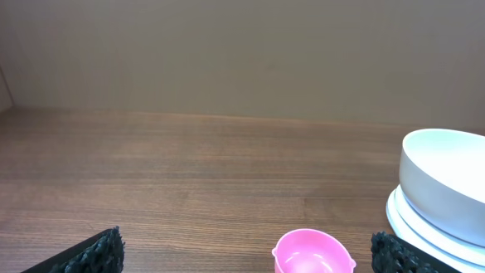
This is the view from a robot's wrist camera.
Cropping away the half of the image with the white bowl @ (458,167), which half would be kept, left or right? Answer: left
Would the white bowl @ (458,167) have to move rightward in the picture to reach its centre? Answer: no
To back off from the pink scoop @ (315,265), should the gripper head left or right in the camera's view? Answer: left
